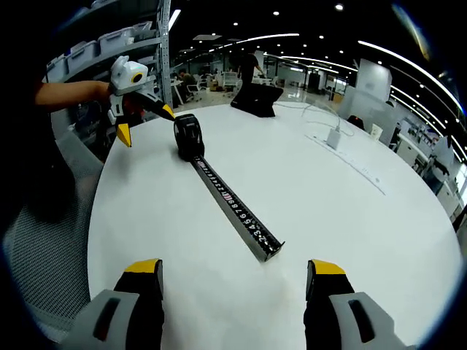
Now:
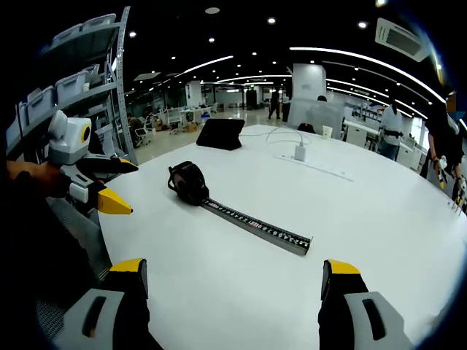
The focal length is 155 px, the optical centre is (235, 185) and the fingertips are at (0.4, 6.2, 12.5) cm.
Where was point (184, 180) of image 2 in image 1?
[178, 131]
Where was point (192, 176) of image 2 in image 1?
[187, 128]
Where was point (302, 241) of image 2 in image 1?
[269, 242]
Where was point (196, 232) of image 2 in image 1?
[174, 186]
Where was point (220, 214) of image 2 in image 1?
[202, 174]
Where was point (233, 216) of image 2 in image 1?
[212, 181]
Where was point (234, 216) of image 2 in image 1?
[213, 181]
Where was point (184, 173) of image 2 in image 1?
[180, 124]
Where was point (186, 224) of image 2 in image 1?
[167, 176]
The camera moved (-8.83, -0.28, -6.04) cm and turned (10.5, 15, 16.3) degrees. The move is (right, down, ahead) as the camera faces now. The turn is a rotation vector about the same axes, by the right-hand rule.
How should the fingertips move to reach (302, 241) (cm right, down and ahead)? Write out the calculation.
Same point in image 1: (269, 242)
Lens distortion: too large to triangulate
Estimated depth: about 21.6 cm
Right of the camera: about 10.6 cm
Down from the camera: about 8.8 cm
From the fingertips = (right, down, depth) - fingertips = (10.6, 8.8, 21.6) - (0.4, 6.2, 12.5) = (10.2, 2.6, 9.1) cm
Would closing now pinch that exact spot? no
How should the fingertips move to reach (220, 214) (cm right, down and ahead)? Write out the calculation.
Same point in image 1: (202, 174)
Lens distortion: small
Without the rotation = (202, 174) rotated by (-10.5, -15, -16.3) degrees = (158, 220)
Shift in x = 158 - 220 = -62 px
Pixels from centre = 158 - 235 = -77 px
Depth = (focal length * move right - pixels from centre * move ahead) / shift = (155 * (-8.83) - (-77) * (-6.04)) / (-62) = (-1368.65 - 465.08) / (-62) = -1833.73 / (-62) = 29.6 cm
Right of the camera = (x - centre x) * depth / focal length = (220 - 235) * 29.6 / 155 = -2.9 cm
Down from the camera = (y - centre y) * depth / focal length = (214 - 185) * 29.6 / 155 = 5.5 cm
From the fingertips = (right, down, depth) - fingertips = (-2.9, 5.5, 29.6) - (0.4, 6.2, 12.5) = (-3.3, -0.7, 17.1) cm
Would closing now pinch that exact spot? no
